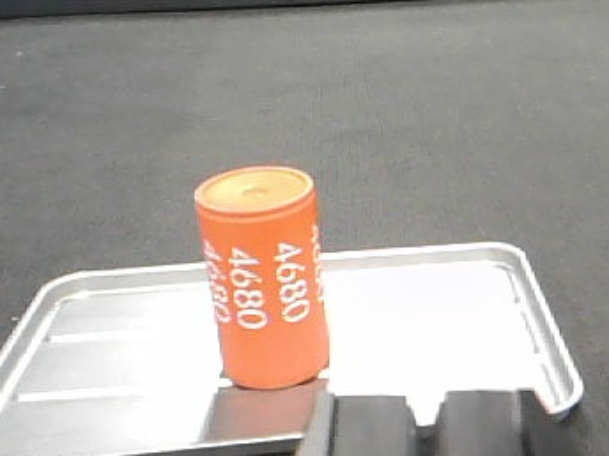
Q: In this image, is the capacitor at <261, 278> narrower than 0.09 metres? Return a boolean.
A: True
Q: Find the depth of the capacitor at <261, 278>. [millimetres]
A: 338 millimetres.
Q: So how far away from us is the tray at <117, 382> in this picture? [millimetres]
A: 365 millimetres.
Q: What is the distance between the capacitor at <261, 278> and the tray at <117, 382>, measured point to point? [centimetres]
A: 8.2 centimetres.
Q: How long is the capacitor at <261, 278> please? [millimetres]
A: 91 millimetres.
